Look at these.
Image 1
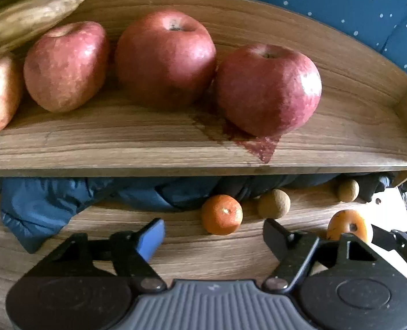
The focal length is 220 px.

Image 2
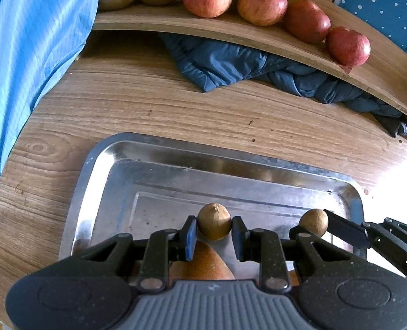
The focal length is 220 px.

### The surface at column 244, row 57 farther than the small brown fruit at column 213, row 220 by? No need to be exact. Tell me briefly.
105 mm farther.

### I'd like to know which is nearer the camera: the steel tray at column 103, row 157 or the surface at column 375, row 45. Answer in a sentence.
The nearer one is the steel tray at column 103, row 157.

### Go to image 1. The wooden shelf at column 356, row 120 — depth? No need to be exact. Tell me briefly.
Close to 180 mm.

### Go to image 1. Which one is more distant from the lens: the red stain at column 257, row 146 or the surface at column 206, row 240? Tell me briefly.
Looks like the surface at column 206, row 240.

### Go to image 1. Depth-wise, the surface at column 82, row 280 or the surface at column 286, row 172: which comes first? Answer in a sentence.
The surface at column 82, row 280 is in front.

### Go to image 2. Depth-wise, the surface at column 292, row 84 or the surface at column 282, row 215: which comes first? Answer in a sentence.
That would be the surface at column 282, row 215.

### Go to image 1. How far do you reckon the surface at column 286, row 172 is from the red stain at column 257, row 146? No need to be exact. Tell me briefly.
Around 29 mm.

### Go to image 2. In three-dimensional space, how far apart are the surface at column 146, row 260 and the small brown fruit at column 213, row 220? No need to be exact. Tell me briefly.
73 mm

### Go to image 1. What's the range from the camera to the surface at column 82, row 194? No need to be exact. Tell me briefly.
Approximately 133 mm.

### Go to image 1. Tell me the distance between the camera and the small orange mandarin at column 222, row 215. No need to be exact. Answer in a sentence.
It's roughly 155 mm from the lens.

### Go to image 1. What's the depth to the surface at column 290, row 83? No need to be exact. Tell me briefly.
Depth: 100 mm.

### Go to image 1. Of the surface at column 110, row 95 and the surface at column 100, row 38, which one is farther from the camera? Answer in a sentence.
The surface at column 110, row 95 is more distant.

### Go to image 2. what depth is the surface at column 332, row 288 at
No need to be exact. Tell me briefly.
Close to 47 mm.

